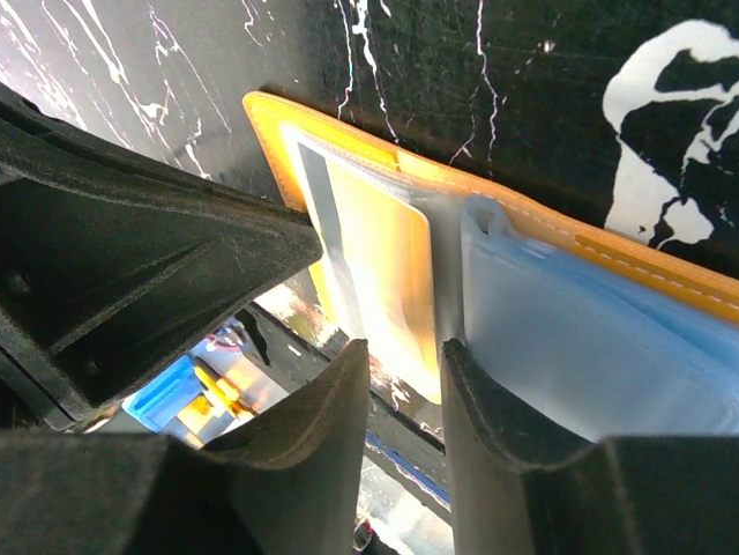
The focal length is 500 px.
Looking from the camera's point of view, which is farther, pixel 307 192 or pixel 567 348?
pixel 307 192

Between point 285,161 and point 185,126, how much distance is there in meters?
0.07

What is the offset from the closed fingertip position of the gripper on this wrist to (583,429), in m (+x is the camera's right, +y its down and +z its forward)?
(0.040, 0.015, -0.037)

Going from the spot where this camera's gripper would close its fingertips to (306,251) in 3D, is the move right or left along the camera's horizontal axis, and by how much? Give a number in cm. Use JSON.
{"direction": "left", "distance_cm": 3.0}

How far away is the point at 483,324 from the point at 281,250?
0.07 m

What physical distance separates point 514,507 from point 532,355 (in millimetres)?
63

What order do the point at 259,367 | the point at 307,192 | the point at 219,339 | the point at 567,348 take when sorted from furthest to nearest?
1. the point at 219,339
2. the point at 259,367
3. the point at 307,192
4. the point at 567,348

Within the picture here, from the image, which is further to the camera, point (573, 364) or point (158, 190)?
point (158, 190)

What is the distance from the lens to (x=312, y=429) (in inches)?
3.20

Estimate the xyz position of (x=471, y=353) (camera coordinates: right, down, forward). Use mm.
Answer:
(27, 20, 132)

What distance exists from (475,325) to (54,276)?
104 mm

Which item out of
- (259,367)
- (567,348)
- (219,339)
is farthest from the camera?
(219,339)

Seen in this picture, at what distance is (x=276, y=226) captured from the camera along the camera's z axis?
0.15m

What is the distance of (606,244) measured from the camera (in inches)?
3.45

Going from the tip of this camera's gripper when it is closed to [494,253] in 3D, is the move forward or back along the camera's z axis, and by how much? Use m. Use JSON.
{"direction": "back", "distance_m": 0.048}

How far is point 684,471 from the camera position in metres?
0.03

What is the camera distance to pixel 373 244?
14.1 centimetres

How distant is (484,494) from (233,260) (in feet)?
0.34

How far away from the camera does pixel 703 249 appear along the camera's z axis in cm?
7.8

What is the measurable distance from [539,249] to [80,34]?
0.678ft

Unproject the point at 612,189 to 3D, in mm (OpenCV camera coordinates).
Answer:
(42, -15, 83)

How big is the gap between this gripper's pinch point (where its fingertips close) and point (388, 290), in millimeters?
17

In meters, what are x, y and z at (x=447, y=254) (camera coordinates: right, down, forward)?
(0.019, -0.005, 0.118)

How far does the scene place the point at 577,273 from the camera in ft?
0.30

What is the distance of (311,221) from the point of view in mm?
164

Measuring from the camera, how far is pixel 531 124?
86 mm
